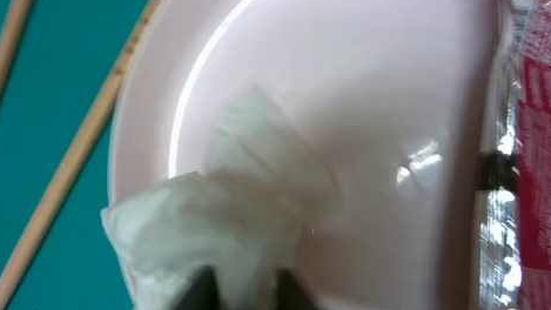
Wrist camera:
From where the picture was taken, the point at (112,101) is about 14.8 centimetres away.
From the viewpoint, the point at (112,88) is farther than the point at (424,128) by approximately 2.3 centimetres.
Going straight from the point at (112,88) to the point at (424,128) covers 11.6 centimetres.
From the viewpoint of this photo, the point at (300,154) is 12.8 centimetres away.
The z-distance from the camera to the point at (536,146) is 10.2 centimetres.
The estimated depth of the point at (39,65) from the camera is 15.9 centimetres.
From where the picture was taken, the point at (145,74) is about 13.0 centimetres away.
The Euclidean distance from the point at (300,154) to the point at (145,74) measures 6.1 centimetres.
